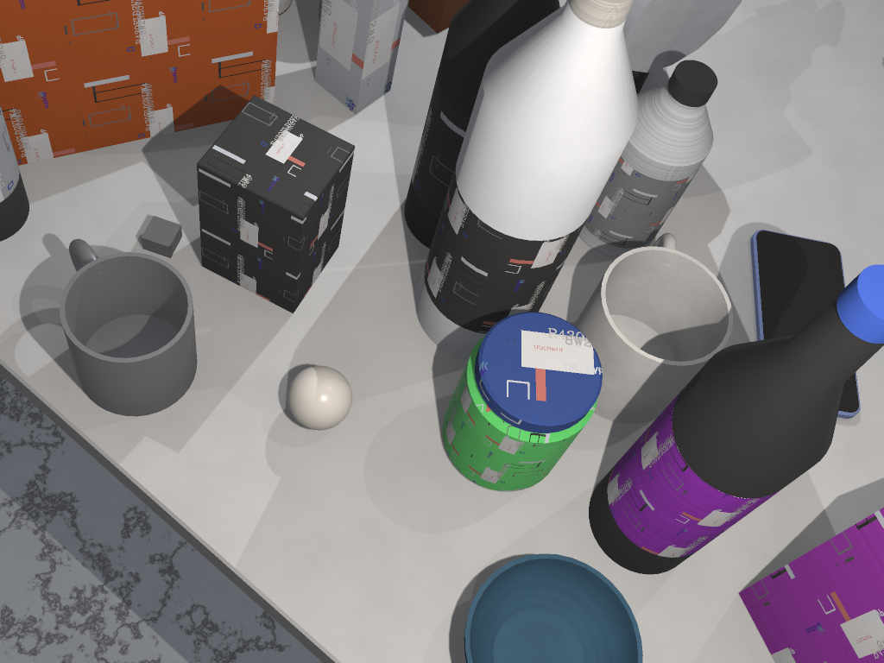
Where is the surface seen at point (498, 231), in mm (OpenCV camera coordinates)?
(33, -59, 585)

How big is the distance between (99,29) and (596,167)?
348 mm

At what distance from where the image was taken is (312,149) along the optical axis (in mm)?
634

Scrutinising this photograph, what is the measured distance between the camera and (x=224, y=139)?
24.64 inches

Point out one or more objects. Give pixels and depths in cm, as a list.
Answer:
- jar (521, 400): 58.3 cm
- bottle (528, 170): 53.4 cm

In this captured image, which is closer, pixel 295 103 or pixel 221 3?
pixel 221 3

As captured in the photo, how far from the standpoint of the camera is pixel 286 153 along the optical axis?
62.9cm

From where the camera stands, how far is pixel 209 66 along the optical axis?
723 millimetres

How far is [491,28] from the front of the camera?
0.584 meters

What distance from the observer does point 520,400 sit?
58.4 centimetres

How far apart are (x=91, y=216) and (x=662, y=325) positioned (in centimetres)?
42.7

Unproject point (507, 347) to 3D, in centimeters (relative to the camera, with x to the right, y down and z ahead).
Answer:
(3.9, 1.0, 59.9)

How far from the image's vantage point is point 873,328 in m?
0.422

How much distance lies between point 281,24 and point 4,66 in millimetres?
263

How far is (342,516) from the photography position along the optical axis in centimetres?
64.4

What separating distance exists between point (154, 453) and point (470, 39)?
0.329 m

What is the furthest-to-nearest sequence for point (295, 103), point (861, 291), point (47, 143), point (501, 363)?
point (295, 103), point (47, 143), point (501, 363), point (861, 291)

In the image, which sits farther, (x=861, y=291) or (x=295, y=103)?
(x=295, y=103)
